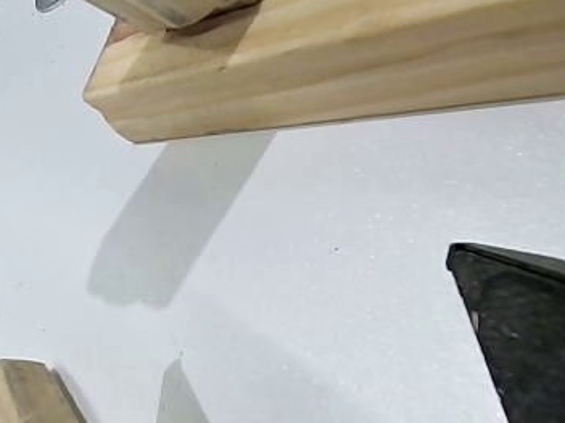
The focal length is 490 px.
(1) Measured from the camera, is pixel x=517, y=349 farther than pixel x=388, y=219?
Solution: No
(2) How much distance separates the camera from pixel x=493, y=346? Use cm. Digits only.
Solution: 7.9
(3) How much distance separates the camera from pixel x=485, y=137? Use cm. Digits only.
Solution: 11.3
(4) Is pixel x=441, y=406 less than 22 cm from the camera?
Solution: Yes
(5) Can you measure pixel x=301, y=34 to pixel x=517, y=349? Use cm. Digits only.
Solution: 8.3
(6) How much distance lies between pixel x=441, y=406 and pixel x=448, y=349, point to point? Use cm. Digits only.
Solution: 1.1
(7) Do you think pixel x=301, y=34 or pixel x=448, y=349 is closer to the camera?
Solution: pixel x=448, y=349
